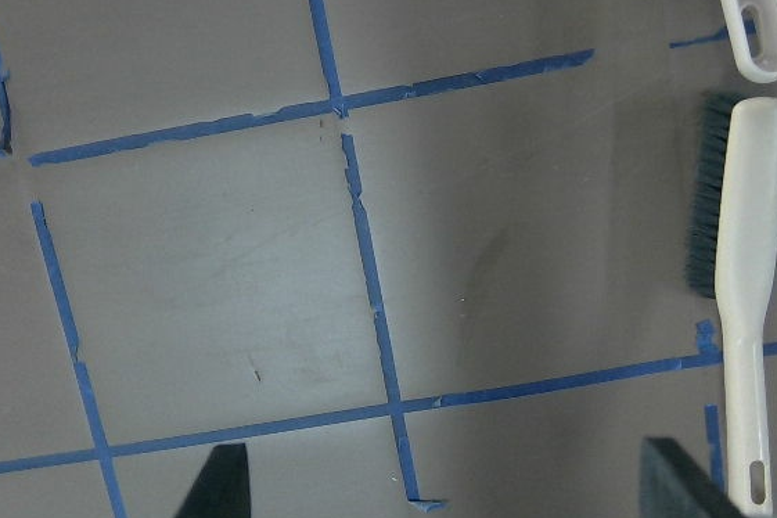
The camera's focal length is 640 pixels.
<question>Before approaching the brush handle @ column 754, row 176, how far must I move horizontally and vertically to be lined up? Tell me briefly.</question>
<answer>Adjust 21.8 cm right and 6.2 cm up.</answer>
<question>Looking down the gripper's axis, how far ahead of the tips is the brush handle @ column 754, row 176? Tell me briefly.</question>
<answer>Estimated 26.0 cm.</answer>
